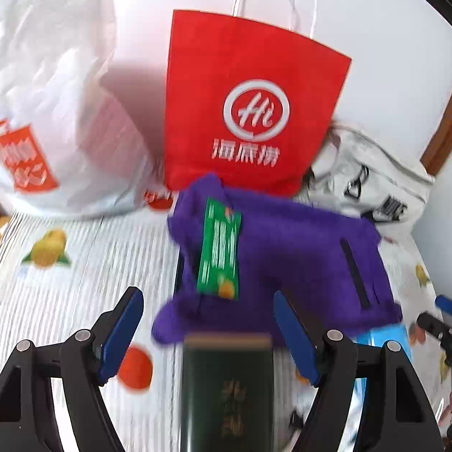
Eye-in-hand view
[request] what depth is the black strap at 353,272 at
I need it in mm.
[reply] About 310 mm.
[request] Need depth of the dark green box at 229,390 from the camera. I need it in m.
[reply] Estimated at 0.145 m.
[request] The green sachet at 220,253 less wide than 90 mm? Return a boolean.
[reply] True
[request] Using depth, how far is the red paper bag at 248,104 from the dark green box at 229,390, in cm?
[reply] It comes to 29.9 cm.
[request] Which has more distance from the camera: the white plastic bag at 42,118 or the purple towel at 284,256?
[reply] Looks like the purple towel.
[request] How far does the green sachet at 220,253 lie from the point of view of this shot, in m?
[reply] 0.268 m from the camera.
